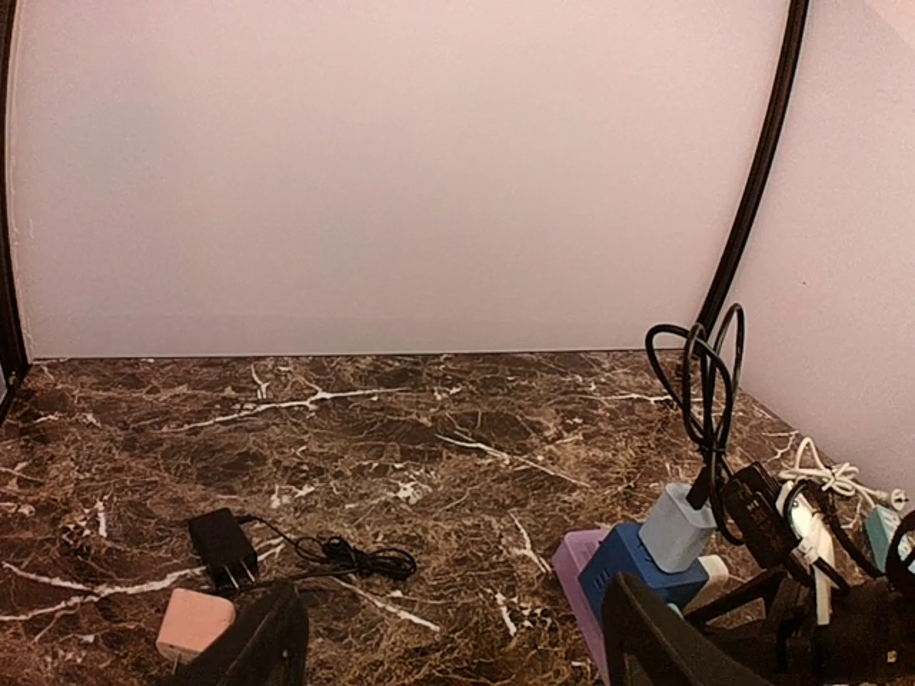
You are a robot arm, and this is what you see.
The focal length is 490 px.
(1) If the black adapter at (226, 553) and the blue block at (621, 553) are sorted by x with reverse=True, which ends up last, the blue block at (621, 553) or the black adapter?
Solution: The black adapter
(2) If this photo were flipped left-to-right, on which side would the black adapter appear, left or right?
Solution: Right
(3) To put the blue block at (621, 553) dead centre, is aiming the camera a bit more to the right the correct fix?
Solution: Yes
